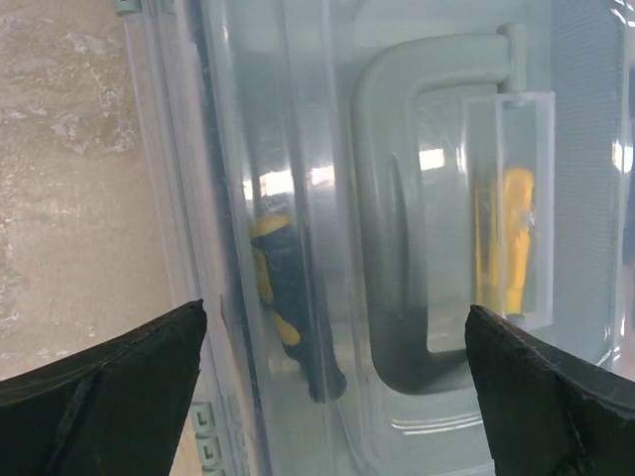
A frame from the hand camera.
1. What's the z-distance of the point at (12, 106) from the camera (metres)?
~0.274 meters.
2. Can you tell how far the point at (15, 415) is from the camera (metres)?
~0.068 meters.
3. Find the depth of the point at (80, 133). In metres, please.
~0.286 meters.
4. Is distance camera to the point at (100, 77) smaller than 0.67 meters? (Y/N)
Y.
